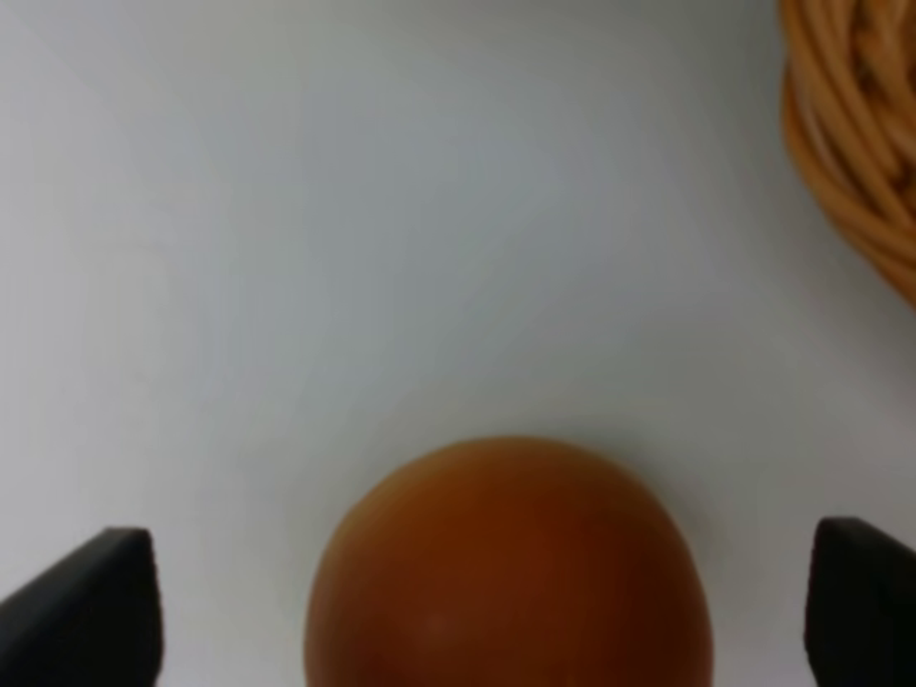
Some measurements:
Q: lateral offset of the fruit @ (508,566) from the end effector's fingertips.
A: My estimate is 0.004 m to the right.
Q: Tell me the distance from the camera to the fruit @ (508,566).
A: I'd estimate 0.145 m.
